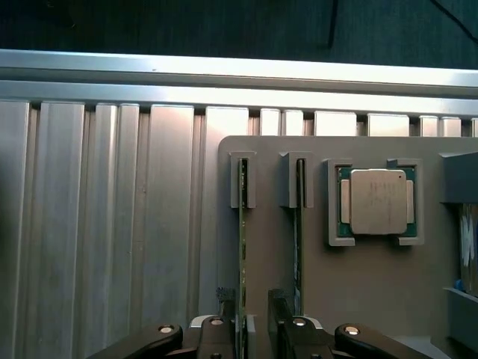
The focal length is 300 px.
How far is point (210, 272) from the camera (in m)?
0.208
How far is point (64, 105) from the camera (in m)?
0.212
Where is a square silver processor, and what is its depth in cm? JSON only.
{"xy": [377, 190], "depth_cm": 19.3}
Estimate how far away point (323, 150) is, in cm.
20.8
